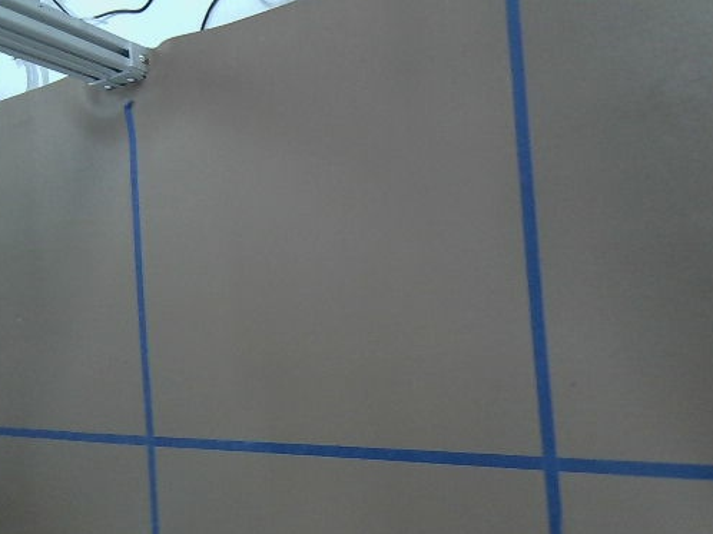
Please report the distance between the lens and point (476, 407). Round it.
approx. 51 centimetres

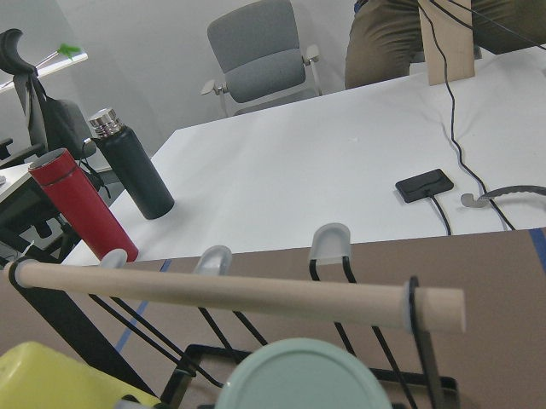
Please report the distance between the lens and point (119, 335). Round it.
approx. 43 centimetres

